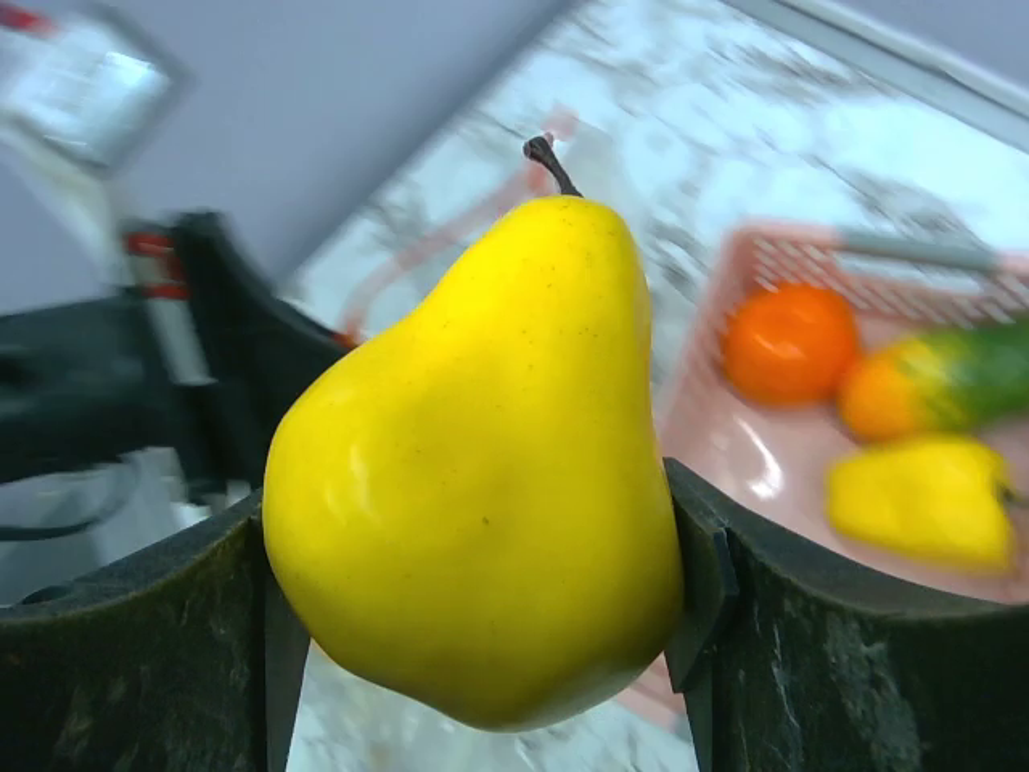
width (the orange tomato): 3.1 inches
the pink basket camera range: 16.7 inches
less depth (the yellow toy pepper vs the orange tomato): the yellow toy pepper
